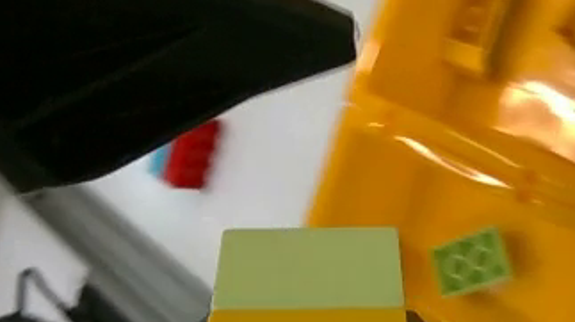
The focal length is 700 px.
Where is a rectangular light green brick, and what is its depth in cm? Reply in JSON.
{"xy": [333, 265], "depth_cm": 12.5}
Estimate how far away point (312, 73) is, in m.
0.17
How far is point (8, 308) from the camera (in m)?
0.82
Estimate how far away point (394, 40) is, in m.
0.38
